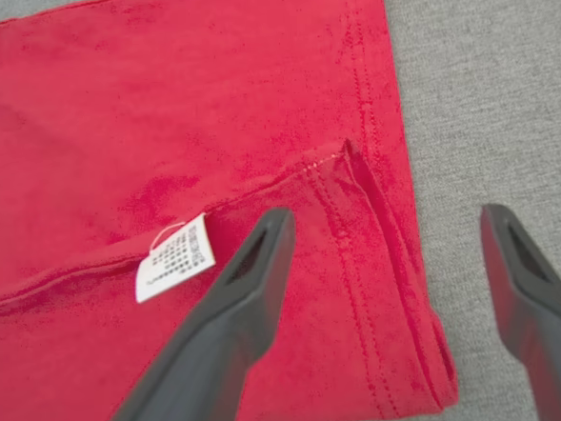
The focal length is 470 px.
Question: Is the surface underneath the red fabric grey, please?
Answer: Yes, the surface underneath the red fabric is grey.

Question: depth of pixel column 271, row 301
Answer: About 89 mm.

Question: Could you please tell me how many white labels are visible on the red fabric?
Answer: There is one white label visible on the red fabric.

Question: Please determine how far apart the garment at column 140, row 98 and pixel column 271, row 301 are.
Answer: Just about 176 mm.

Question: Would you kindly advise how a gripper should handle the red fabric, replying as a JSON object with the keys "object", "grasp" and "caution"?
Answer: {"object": "red fabric", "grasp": "Pinch the stitched edge near the folded corner and lift slowly", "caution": "Avoid pulling on the label or snagging the stitching"}

Question: Depth to the garment at column 140, row 98, please.
Answer: Roughly 237 mm.

